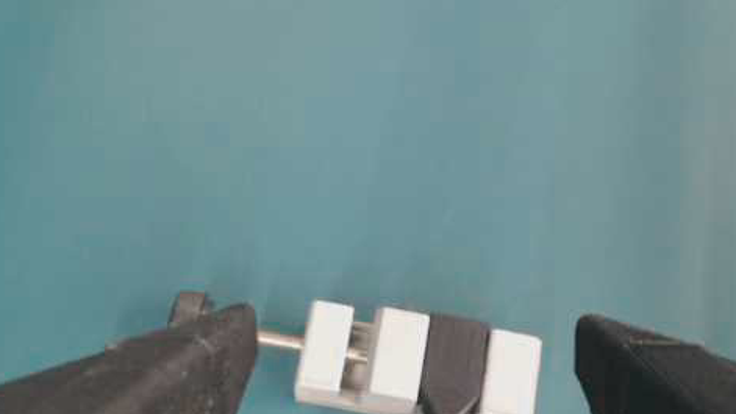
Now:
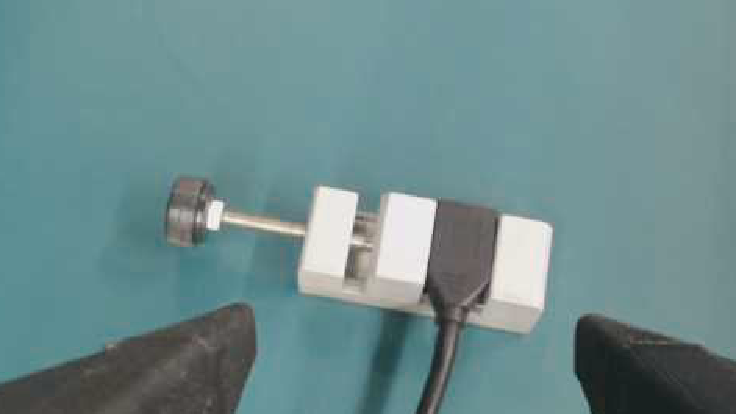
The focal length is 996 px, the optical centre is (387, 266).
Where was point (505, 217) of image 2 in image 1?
[495, 331]
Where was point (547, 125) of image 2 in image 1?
[538, 232]
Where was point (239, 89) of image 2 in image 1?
[239, 199]
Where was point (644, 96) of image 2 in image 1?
[632, 201]
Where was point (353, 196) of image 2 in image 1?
[349, 309]
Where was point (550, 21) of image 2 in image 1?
[541, 127]
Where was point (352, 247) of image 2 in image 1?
[347, 360]
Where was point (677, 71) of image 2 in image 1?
[664, 176]
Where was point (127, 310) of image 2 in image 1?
out of view
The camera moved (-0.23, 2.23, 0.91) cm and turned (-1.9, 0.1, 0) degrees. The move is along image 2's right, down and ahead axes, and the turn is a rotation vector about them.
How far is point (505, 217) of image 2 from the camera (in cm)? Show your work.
Same point in image 1: (495, 331)
Lens distortion: small
Without the rotation = (495, 331) rotated by (1.9, -0.1, 0) degrees = (493, 298)
Disparity in y = 298 − 217 = 81 px
Pixels from centre = 298 − 266 = 32 px
Depth = (focal length × move down − pixels from centre × move ahead) / disparity = (996 × 2.23 − 32 × 0.91) / 81 = (2221.08 − 29.12) / 81 = 2191.96 / 81 = 27.1 cm
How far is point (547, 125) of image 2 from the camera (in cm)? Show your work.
Same point in image 1: (538, 232)
Lens distortion: small
Without the rotation = (538, 232) rotated by (1.9, -0.1, 0) degrees = (536, 199)
Disparity in y = 199 − 125 = 74 px
Pixels from centre = 199 − 266 = -67 px
Depth = (focal length × move down − pixels from centre × move ahead) / disparity = (996 × 2.23 − (-67) × 0.91) / 74 = (2221.08 − (-60.97)) / 74 = 2282.05 / 74 = 30.8 cm
